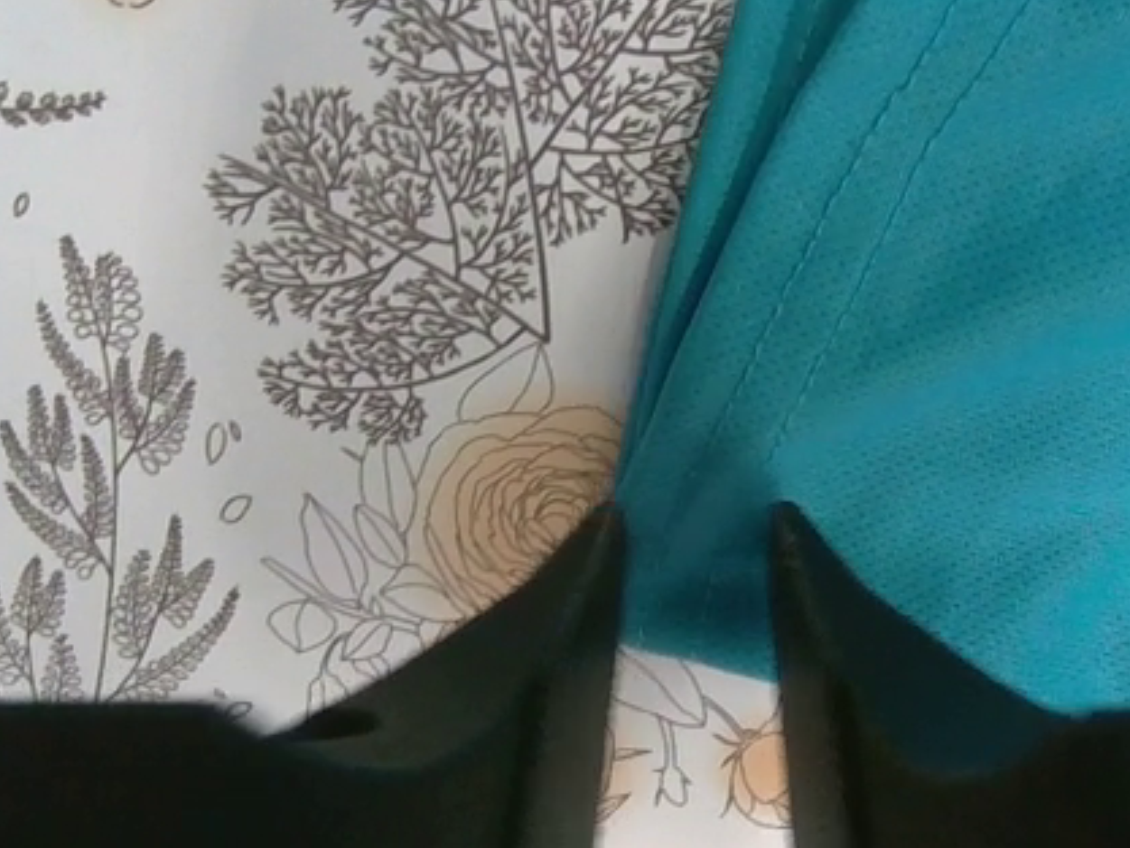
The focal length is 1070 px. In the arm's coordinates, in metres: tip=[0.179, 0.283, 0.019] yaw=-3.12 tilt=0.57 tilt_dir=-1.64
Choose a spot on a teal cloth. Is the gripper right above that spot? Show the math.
Teal cloth: at (1120, 261)
Where the gripper would land: (692, 524)
Offset right in the picture ~ 0.056 m
Offset up in the picture ~ 0.038 m
Picture right, in the arm's axes = (cos(yaw), sin(yaw)) = (cos(-3.12), sin(-3.12)) = (-1.000, -0.022)
Picture up, in the arm's axes = (-sin(yaw), cos(yaw)) = (0.022, -1.000)
Move = offset right * picture right + offset up * picture up = 0.056 * (-1.000, -0.022) + 0.038 * (0.022, -1.000) = (-0.055, -0.039) m
Goal = tip + move = (0.179, 0.283) + (-0.055, -0.039) = (0.124, 0.244) m
Length of the move = sqrt((-0.055)**2 + (-0.039)**2) = 0.067 m
Lined up (within 0.02 m)? 0.067 >= 0.02, so no
